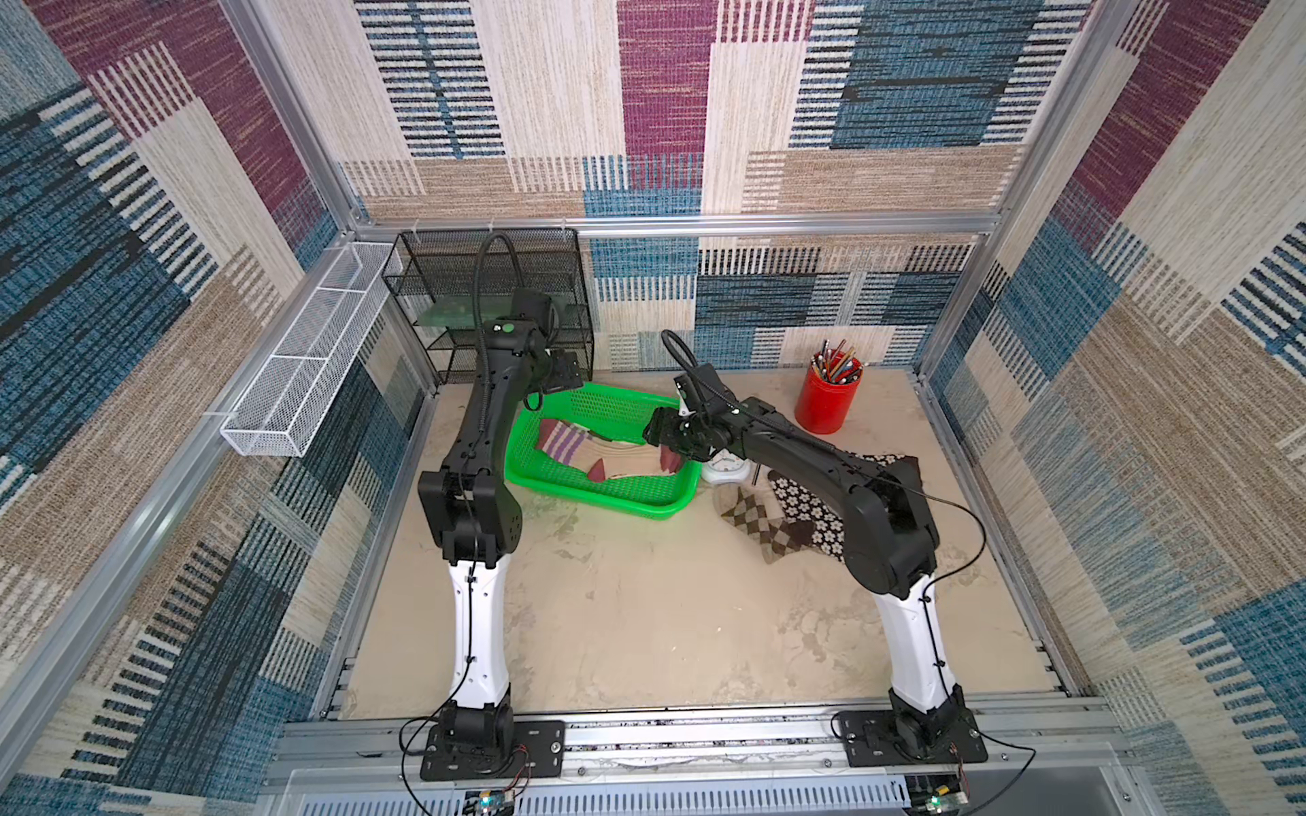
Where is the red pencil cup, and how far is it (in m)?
(826, 396), 1.036 m
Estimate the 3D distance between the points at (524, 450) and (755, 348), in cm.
58.4
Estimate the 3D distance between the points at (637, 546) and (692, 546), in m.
0.105
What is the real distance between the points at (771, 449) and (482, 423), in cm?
35.8
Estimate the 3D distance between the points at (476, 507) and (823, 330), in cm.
90.6
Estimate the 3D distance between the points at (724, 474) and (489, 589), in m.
0.526
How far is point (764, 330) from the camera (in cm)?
119.3
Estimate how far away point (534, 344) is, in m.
0.697
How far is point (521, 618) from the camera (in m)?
0.876
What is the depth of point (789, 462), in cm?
64.2
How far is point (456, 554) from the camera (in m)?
0.626
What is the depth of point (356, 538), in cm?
96.3
